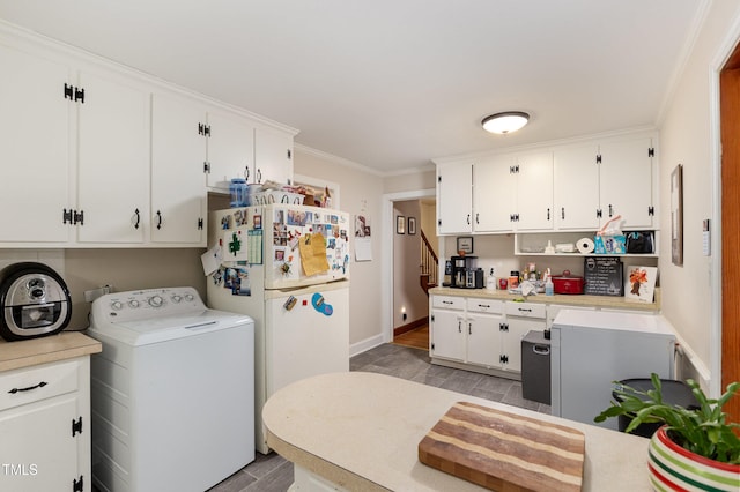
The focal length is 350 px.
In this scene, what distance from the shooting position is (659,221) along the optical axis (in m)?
3.08

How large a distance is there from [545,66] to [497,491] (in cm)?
227

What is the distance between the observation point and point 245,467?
7.36ft

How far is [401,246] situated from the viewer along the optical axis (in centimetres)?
542

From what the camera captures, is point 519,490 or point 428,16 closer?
point 519,490

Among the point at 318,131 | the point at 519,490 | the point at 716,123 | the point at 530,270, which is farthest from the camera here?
the point at 530,270

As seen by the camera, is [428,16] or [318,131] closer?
[428,16]

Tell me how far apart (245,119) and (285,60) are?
911mm

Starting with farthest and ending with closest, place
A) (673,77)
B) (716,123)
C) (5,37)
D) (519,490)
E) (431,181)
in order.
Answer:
(431,181)
(673,77)
(5,37)
(716,123)
(519,490)

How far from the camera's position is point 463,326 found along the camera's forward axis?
151 inches

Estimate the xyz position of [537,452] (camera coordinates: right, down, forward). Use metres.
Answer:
(0.38, 0.47, 0.79)

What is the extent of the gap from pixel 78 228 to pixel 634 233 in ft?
14.2

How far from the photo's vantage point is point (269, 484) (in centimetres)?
208

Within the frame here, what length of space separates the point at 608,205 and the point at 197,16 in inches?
140

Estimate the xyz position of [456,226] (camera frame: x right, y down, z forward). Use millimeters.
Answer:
(1006, -223, 4090)

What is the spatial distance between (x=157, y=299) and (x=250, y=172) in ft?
3.84

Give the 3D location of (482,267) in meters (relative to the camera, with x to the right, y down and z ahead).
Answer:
(1.36, 0.26, 4.24)

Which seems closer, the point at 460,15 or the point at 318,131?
the point at 460,15

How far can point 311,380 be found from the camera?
1.29 metres

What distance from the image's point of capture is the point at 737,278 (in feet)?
4.52

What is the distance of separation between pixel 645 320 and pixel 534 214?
1.75 meters

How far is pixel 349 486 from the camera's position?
780 millimetres

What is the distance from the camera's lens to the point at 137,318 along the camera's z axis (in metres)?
2.21
